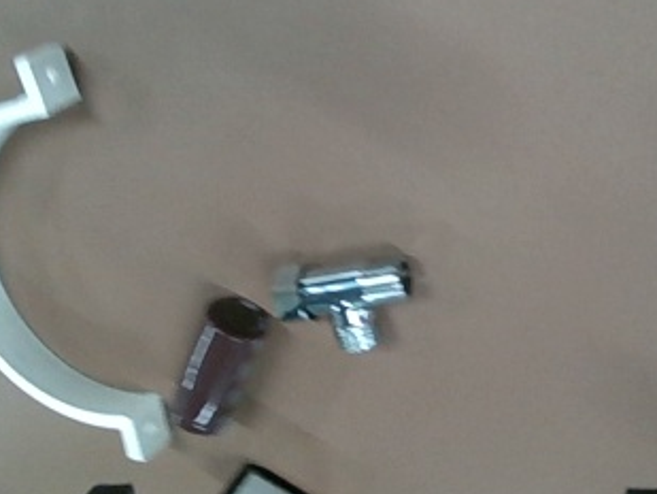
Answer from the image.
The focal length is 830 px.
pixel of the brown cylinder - <222, 363>
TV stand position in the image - Not visible.
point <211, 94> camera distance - 36 cm.
